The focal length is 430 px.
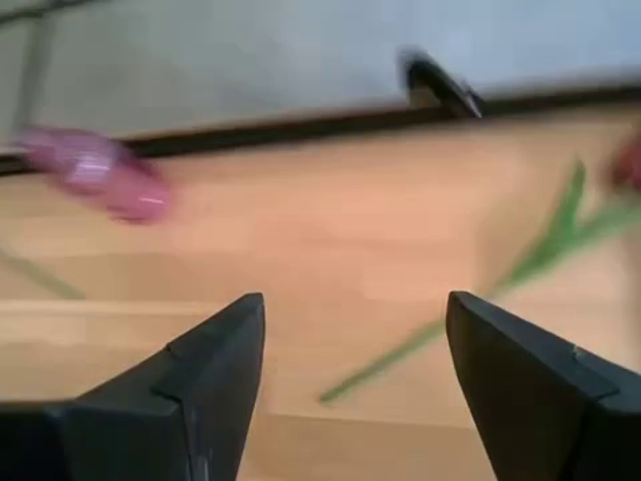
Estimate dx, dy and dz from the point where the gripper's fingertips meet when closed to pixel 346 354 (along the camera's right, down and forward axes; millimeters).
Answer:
(11, 73, 237)

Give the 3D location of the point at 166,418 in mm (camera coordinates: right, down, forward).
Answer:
(-19, 22, 54)

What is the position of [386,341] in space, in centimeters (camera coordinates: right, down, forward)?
(5.2, 7.9, 34.0)

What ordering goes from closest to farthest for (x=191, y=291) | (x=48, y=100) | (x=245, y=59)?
(x=191, y=291), (x=245, y=59), (x=48, y=100)

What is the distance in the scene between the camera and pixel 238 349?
0.268ft

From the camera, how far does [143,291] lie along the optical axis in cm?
41.7

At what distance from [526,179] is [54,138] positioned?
0.37 m

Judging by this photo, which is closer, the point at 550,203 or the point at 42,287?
the point at 550,203

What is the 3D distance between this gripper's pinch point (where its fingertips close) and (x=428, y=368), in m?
0.24

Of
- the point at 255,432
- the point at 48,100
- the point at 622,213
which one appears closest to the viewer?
the point at 622,213

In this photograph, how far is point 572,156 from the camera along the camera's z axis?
330 millimetres

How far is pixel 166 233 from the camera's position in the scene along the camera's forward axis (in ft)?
1.40

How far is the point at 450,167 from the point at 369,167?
6.8cm

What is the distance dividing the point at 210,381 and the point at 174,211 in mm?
385

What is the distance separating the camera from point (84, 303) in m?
0.43

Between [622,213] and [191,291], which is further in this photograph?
[191,291]

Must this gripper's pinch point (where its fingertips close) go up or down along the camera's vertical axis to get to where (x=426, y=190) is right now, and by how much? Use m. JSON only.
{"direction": "up", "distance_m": 0.059}

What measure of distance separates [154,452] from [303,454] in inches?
12.59

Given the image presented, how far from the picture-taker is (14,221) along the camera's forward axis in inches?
19.33

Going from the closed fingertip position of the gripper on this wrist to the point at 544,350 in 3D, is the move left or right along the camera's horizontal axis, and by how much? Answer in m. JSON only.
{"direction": "right", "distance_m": 0.027}

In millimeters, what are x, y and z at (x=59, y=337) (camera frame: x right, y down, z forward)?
(-263, 98, 434)

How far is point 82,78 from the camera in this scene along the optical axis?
1.73m

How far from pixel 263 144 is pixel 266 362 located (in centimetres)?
20.1

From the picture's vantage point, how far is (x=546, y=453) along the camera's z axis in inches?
2.66

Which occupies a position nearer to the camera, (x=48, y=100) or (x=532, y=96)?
(x=532, y=96)

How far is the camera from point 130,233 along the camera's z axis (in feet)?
1.44

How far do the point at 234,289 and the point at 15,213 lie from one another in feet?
0.99
